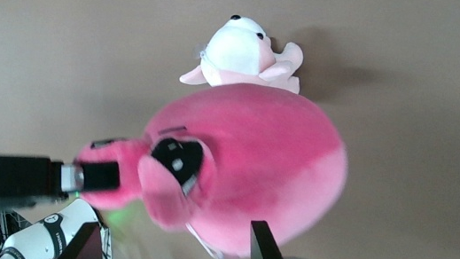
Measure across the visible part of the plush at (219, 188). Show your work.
Physical span ≈ 14.4 cm
Edges: (186, 96), (243, 256)
Apparent span = √((243 − 186)² + (256 − 96)²) = 170 px
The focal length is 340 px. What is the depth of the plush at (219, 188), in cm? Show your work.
Depth = focal length × physical span / apparent span = 340 × 14.4 / 170 = 28.8 cm
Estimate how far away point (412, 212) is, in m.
0.507
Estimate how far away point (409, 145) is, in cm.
49.3
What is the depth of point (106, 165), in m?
0.306
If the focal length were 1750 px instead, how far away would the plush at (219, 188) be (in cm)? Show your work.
Depth = focal length × physical span / apparent span = 1750 × 14.4 / 170 = 148.2 cm
